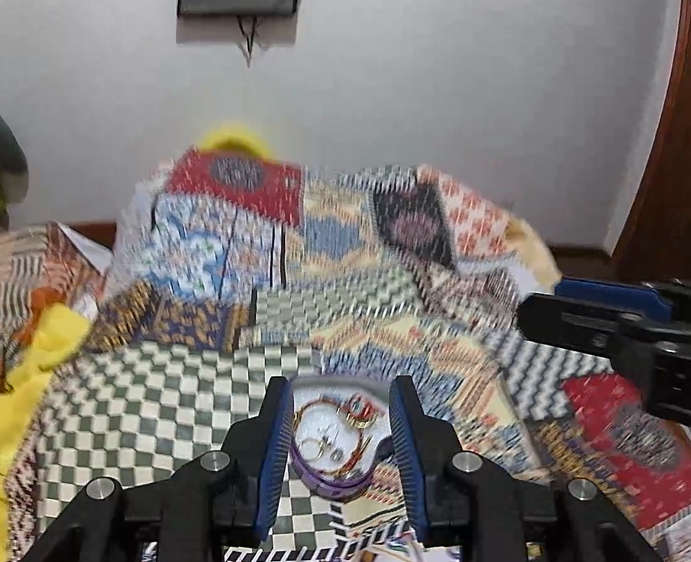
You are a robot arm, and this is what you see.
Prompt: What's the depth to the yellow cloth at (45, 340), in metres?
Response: 0.410 m.

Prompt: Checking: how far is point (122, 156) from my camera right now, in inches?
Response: 49.0 in.

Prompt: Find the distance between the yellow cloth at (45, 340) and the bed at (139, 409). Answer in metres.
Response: 0.289 m.

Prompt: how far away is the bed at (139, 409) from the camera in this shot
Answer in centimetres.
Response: 26.4 cm.

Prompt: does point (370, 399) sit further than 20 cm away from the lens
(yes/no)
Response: Yes.

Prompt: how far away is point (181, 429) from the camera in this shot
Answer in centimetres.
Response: 26.8 cm.

